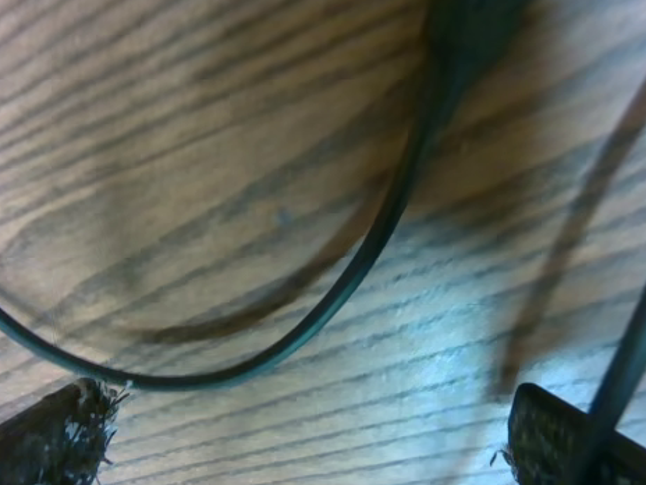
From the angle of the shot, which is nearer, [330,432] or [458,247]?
[458,247]

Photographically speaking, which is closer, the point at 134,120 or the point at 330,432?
the point at 134,120

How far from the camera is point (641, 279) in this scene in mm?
87

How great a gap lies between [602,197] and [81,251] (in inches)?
4.49

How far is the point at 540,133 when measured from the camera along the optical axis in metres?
0.08

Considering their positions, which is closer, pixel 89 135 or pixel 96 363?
pixel 89 135

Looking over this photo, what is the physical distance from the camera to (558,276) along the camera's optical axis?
0.295 feet

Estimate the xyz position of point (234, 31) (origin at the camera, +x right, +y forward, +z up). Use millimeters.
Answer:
(-16, 81, 38)

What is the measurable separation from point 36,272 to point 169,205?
0.05 meters

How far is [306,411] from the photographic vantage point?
0.12 metres

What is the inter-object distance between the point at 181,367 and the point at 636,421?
11.0cm

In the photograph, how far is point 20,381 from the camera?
0.449 feet

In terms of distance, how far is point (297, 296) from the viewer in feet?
0.34

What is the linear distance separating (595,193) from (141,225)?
9.4 centimetres

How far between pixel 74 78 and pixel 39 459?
0.07 m

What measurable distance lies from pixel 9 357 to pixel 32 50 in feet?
0.30

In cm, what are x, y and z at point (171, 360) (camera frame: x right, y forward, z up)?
(-4.1, 12.0, -3.2)

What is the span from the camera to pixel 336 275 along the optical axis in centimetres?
9.9

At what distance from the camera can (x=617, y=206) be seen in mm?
82

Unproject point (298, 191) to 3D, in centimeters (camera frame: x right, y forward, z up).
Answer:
(-0.5, 9.2, 1.0)

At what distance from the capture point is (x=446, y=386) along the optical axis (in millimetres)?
107
